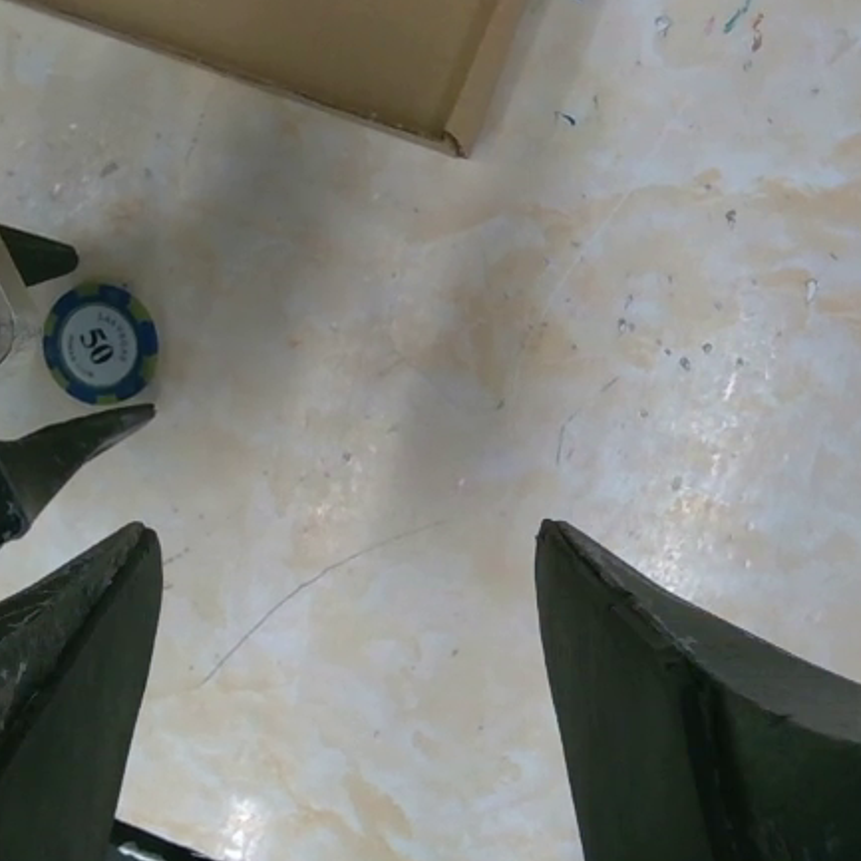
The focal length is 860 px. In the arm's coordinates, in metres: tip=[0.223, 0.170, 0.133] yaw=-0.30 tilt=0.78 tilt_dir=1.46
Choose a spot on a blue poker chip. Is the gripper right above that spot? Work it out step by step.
Blue poker chip: at (98, 329)
Where the gripper would land: (427, 446)
Gap right in the picture: about -0.107 m
Gap up in the picture: about 0.036 m
Picture right, in the arm's axes = (cos(yaw), sin(yaw)) = (cos(-0.30), sin(-0.30)) = (0.955, -0.296)
Picture up, in the arm's axes = (-sin(yaw), cos(yaw)) = (0.296, 0.955)
Move = gap right * picture right + gap up * picture up = -0.107 * (0.955, -0.296) + 0.036 * (0.296, 0.955) = (-0.092, 0.066) m
New position = tip + move = (0.223, 0.170) + (-0.092, 0.066) = (0.131, 0.236) m
Distance to move = sqrt((-0.092)^2 + 0.066^2) = 0.113 m
Lined up (within 0.02 m)? 0.113 >= 0.02, so no
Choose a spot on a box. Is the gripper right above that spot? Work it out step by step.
Box: at (354, 20)
Where the gripper would land: (427, 446)
Gap right in the picture: about -0.021 m
Gap up in the picture: about 0.125 m
Picture right, in the arm's axes = (cos(yaw), sin(yaw)) = (cos(-0.30), sin(-0.30)) = (0.955, -0.296)
Picture up, in the arm's axes = (-sin(yaw), cos(yaw)) = (0.296, 0.955)
Move = gap right * picture right + gap up * picture up = -0.021 * (0.955, -0.296) + 0.125 * (0.296, 0.955) = (0.017, 0.126) m
New position = tip + move = (0.223, 0.170) + (0.017, 0.126) = (0.240, 0.296) m
Distance to move = sqrt(0.017^2 + 0.126^2) = 0.127 m
Lined up (within 0.02 m)? 0.127 >= 0.02, so no
